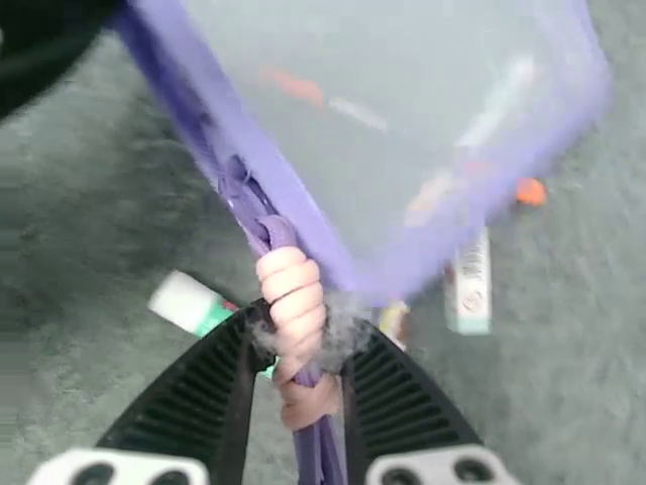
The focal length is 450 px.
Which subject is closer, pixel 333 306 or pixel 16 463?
pixel 333 306

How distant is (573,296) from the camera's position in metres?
0.251

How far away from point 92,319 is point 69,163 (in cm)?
7.0

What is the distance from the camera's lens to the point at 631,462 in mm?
251

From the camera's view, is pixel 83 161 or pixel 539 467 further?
pixel 539 467

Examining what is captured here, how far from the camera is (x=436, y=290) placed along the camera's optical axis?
23.4 cm

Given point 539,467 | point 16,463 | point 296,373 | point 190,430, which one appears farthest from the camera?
point 539,467

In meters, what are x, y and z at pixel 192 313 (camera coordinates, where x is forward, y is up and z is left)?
(0.192, -0.030, 0.059)

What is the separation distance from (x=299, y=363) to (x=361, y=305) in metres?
0.022

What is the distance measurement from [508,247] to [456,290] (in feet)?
0.149

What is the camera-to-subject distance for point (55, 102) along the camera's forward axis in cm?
20.2

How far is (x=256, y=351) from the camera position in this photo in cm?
11.4

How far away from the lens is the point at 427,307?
0.763ft

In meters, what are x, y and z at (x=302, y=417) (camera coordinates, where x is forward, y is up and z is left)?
(0.116, -0.044, 0.008)

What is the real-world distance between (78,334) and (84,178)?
6.9 centimetres

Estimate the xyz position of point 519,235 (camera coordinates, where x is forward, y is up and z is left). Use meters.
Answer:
(0.246, 0.004, -0.100)

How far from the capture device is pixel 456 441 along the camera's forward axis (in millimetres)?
84

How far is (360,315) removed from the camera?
0.118 metres

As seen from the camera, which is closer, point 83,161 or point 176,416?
point 176,416

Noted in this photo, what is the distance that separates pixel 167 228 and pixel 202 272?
2.5cm

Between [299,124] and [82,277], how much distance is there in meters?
0.119

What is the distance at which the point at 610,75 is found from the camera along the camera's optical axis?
264 mm

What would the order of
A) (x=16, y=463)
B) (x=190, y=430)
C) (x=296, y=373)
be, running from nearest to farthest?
(x=190, y=430)
(x=296, y=373)
(x=16, y=463)
